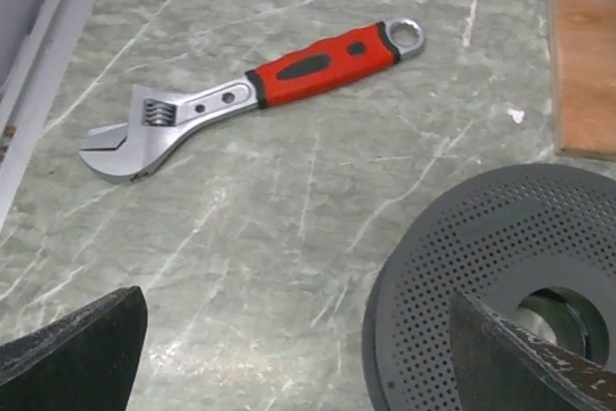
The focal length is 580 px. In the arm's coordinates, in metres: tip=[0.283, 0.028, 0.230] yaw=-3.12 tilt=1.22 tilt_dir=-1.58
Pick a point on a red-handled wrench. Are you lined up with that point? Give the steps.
Red-handled wrench: at (125, 149)
Spot straight below the gripper: (283, 378)
Error right in the image ~ -0.109 m
Error up in the image ~ 0.146 m
Image right, in the arm's axes = (cos(yaw), sin(yaw)) = (cos(-3.12), sin(-3.12)) = (-1.000, -0.022)
Image up, in the arm's axes = (-sin(yaw), cos(yaw)) = (0.022, -1.000)
Move = error right * image right + error up * image up = -0.109 * (-1.000, -0.022) + 0.146 * (0.022, -1.000) = (0.112, -0.144) m
Goal = tip + move = (0.283, 0.028) + (0.112, -0.144) = (0.395, -0.116) m
Distance to move = sqrt(0.112**2 + (-0.144)**2) = 0.182 m
Lined up (within 0.02 m)? 0.182 >= 0.02, so no
